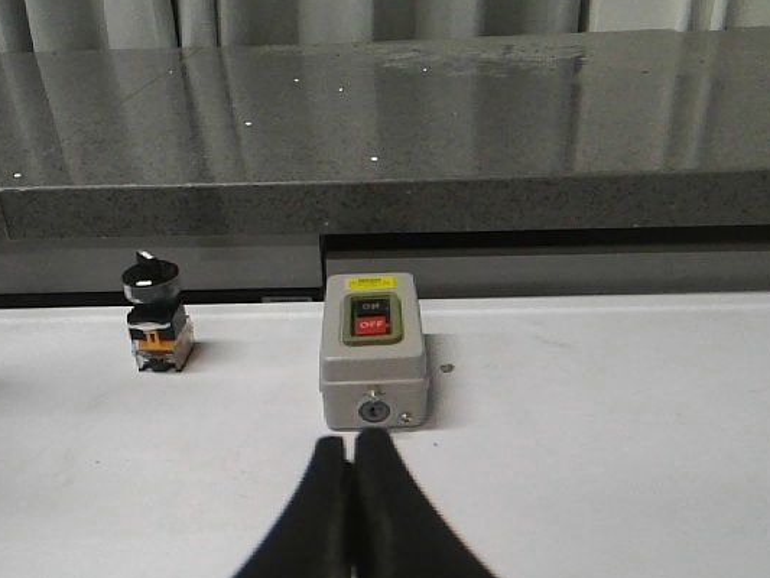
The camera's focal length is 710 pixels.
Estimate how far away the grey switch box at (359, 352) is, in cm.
37.8
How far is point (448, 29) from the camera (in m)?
1.055
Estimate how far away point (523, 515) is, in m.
0.340
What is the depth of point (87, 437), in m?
0.406
